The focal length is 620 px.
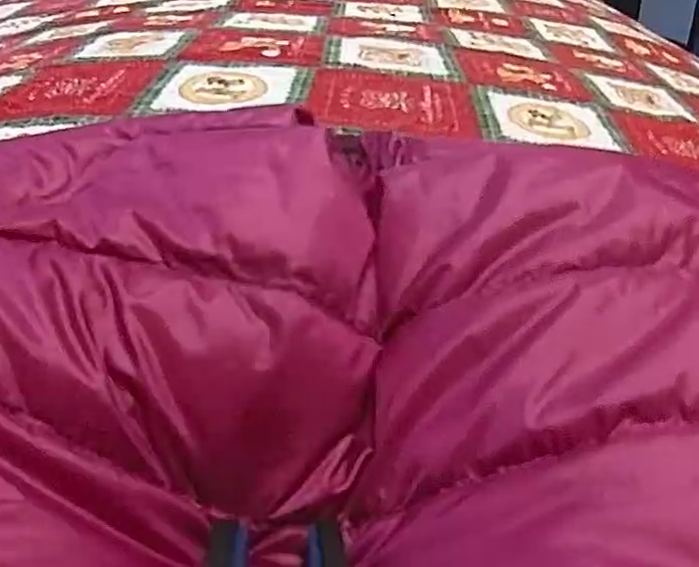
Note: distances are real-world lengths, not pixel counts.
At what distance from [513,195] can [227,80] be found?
217 millimetres

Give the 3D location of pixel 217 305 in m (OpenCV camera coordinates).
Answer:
(-0.028, 0.004, 0.128)

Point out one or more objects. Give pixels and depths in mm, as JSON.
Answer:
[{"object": "red patchwork bedspread", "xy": [391, 41], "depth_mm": 432}]

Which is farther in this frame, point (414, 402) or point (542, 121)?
point (542, 121)

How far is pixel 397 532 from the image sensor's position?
110mm

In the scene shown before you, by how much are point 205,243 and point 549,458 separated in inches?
3.44

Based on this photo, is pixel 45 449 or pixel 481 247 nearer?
pixel 45 449

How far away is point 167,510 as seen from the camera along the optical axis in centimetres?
10.7

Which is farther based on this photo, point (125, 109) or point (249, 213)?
point (125, 109)

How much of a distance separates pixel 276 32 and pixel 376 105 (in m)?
0.166

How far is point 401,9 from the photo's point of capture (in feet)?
1.826

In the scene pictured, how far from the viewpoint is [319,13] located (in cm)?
50.5

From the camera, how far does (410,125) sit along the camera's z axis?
11.51 inches

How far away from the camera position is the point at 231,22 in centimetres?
45.4

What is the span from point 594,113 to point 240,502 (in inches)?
13.04

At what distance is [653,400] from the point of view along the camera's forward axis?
0.392 feet

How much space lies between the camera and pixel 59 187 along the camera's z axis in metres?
0.155

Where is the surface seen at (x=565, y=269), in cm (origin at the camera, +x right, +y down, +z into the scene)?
(5.4, -0.5, 14.9)
